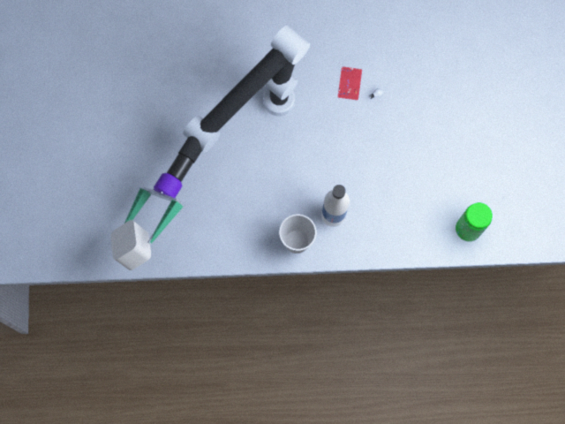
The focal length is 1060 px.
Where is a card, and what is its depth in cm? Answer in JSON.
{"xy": [350, 83], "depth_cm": 271.2}
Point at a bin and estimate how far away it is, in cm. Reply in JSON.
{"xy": [131, 245], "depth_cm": 244.7}
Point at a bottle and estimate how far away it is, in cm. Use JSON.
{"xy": [335, 206], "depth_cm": 246.2}
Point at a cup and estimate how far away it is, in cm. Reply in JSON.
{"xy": [297, 233], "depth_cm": 261.2}
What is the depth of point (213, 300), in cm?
339.4
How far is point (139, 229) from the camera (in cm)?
249.3
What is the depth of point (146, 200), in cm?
256.0
